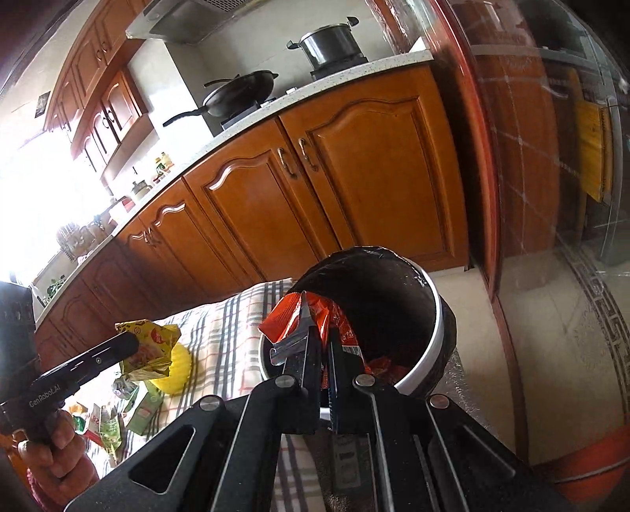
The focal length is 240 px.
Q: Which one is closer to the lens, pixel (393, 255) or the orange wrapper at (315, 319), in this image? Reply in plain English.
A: Closer: the orange wrapper at (315, 319)
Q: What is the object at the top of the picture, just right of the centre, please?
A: A metal cooking pot with a lid
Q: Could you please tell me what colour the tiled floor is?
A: The tiled floor is a pale cream or beige colour.
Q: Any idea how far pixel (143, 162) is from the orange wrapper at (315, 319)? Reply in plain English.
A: It's about 195.8 centimetres.
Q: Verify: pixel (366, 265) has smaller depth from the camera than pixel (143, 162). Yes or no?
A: yes
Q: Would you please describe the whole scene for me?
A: This is a kitchen with a long row of wooden cabinets, a pale countertop and cookware near a range hood. In the foreground, black gripper jaws hold a wrapper over a lined bin, while a hand-held gripper on the left holds another packet. More packets and other small items lie on a checked cloth.
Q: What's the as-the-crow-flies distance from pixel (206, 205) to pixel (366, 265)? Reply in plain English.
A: Straight line: 76.6 centimetres.
